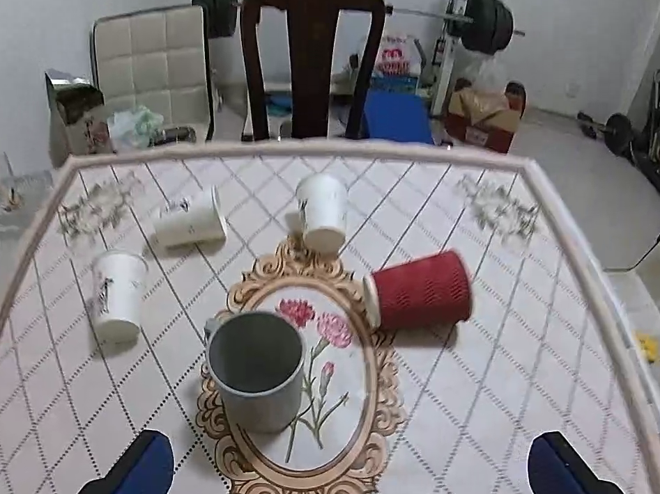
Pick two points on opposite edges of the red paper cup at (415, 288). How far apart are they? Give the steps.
Physical span ≈ 8.1 cm
Edge pixels: (408, 261), (428, 330)
Span in the image = √((428 - 408)² + (330 - 261)²) = 72 px
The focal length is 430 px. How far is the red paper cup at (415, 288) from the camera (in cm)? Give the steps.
Depth = focal length · physical span / span in the image = 430 · 8.1 / 72 = 48.4 cm
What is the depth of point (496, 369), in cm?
48.2
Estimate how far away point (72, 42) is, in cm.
92.0
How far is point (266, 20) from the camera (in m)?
1.89
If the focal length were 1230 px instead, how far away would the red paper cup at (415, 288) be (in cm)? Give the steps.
Depth = focal length · physical span / span in the image = 1230 · 8.1 / 72 = 138.4 cm
